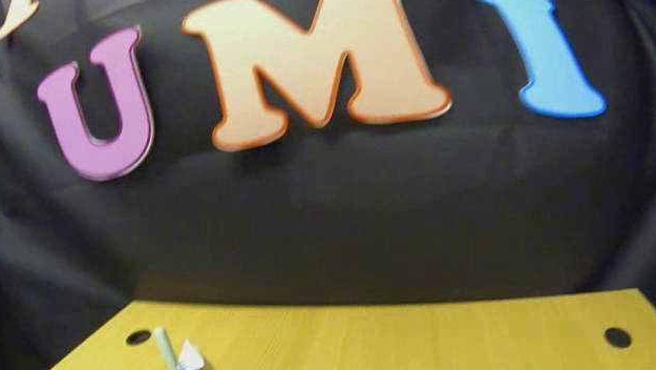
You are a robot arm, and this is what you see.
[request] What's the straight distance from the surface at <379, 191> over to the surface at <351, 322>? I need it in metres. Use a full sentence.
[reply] A straight line from the surface at <379, 191> to the surface at <351, 322> would be 0.243 metres long.
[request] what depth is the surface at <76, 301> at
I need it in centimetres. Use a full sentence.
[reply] The estimated depth of the surface at <76, 301> from the camera is 46.2 centimetres.
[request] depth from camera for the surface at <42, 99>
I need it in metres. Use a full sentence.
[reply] From the lens, the surface at <42, 99> is about 0.399 metres away.
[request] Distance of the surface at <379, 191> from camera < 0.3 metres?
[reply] no
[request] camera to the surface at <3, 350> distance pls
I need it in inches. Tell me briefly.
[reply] The surface at <3, 350> is at a depth of 15.8 inches.
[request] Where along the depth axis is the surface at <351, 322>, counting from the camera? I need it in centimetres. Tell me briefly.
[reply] The depth of the surface at <351, 322> is 50.3 centimetres.
